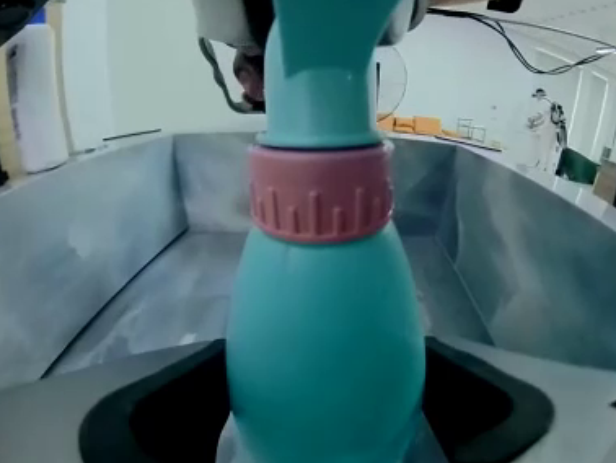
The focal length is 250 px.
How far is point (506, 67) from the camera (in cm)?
305.9
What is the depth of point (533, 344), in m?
0.126
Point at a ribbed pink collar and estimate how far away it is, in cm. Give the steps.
Position in the image: (318, 191)
Edge pixels: (320, 150), (322, 243)
Apparent span = sqrt((322 - 320)^2 + (243 - 150)^2) = 93 px
Real span ≈ 1.9 cm
Distance from the camera = focal length * real span / apparent span = 250 * 1.9 / 93 = 5.1 cm
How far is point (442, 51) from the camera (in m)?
3.214
